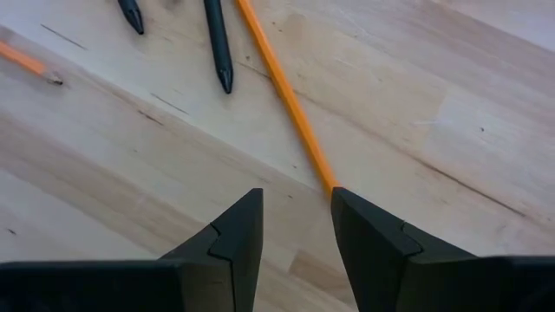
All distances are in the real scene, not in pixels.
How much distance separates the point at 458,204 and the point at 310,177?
3.14 inches

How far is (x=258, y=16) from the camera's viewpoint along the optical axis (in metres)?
0.172

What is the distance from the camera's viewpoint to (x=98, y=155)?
6.32 inches

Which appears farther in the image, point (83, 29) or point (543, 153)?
point (83, 29)

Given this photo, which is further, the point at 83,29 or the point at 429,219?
the point at 83,29

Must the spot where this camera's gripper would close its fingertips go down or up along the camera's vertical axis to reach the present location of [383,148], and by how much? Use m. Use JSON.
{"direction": "up", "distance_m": 0.022}

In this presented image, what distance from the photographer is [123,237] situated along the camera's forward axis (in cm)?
15.2

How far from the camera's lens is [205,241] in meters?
0.065

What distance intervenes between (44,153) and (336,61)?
17.7 centimetres

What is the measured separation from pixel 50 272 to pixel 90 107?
161 mm

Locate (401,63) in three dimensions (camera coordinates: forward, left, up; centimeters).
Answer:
(16.4, -7.3, 5.3)

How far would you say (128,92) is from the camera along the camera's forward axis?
166mm

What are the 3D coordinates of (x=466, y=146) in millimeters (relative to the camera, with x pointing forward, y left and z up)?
(154, -105, 5)

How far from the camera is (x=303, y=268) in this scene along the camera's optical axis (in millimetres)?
147

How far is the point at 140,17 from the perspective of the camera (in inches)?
6.69

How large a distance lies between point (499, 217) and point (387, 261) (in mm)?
121

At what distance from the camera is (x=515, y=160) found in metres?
0.152

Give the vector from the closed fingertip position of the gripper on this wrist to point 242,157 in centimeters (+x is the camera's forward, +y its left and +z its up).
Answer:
(4.8, 2.9, 1.7)

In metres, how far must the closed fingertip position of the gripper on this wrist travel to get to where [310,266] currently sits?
0.055

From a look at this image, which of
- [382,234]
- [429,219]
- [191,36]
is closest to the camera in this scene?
[382,234]

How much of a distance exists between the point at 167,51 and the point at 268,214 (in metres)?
0.114

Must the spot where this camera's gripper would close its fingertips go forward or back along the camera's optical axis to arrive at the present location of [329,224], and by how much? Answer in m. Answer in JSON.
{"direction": "forward", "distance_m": 0.041}

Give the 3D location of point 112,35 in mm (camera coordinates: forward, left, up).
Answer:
(173, 100, 74)

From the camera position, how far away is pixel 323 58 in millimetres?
166

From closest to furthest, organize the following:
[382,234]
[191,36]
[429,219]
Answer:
[382,234], [429,219], [191,36]

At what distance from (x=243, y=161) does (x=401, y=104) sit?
94 millimetres

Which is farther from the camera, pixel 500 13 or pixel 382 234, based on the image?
pixel 500 13
